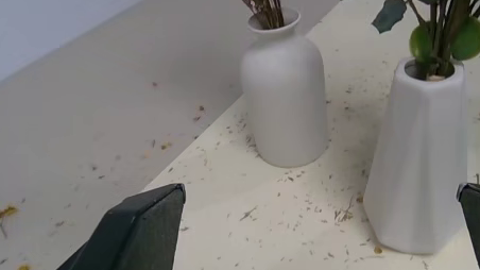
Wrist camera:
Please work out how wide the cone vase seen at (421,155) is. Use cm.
6.0
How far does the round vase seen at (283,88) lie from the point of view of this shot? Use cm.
34.9
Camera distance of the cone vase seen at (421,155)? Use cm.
25.6
